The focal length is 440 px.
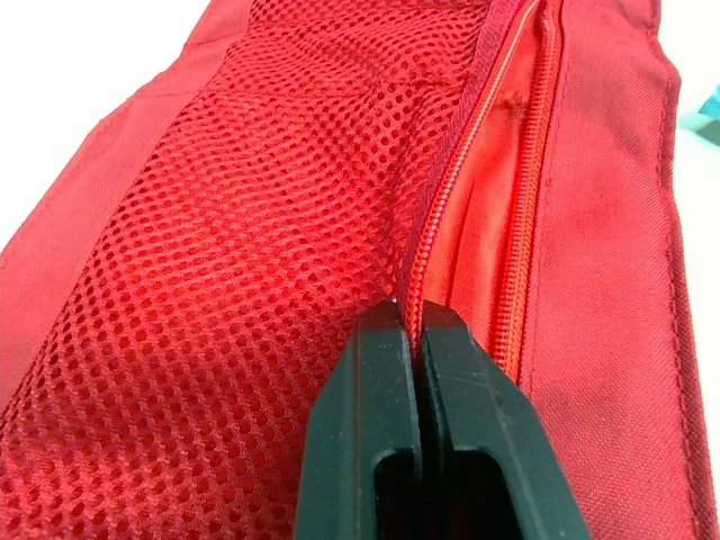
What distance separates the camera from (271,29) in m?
0.171

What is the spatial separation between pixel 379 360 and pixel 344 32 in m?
0.131

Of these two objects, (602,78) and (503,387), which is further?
(602,78)

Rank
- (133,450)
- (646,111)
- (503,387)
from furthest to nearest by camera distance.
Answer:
(646,111)
(133,450)
(503,387)

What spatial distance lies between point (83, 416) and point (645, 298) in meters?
0.132

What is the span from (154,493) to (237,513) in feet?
0.061

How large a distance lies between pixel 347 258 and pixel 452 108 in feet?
0.164

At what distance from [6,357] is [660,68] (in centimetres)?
21.3

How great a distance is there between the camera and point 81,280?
0.117 m

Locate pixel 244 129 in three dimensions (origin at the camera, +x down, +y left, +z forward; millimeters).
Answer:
(-45, 37, 141)

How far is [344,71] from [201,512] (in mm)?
130

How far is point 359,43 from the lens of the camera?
0.149 meters

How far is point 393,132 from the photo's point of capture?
125 mm

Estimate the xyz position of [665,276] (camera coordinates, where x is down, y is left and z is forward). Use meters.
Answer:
(0.001, -0.076, 0.109)

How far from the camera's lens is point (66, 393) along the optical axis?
3.92 inches

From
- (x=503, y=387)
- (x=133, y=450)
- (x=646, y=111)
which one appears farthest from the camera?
(x=646, y=111)

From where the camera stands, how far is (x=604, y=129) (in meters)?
0.131

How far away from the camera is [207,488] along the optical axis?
87mm

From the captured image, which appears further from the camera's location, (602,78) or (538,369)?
(602,78)

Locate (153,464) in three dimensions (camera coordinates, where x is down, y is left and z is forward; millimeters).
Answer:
(40, 43, 90)

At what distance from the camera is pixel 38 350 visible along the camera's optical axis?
10.9cm

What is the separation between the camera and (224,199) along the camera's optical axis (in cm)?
12.5

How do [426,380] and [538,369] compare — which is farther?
[538,369]
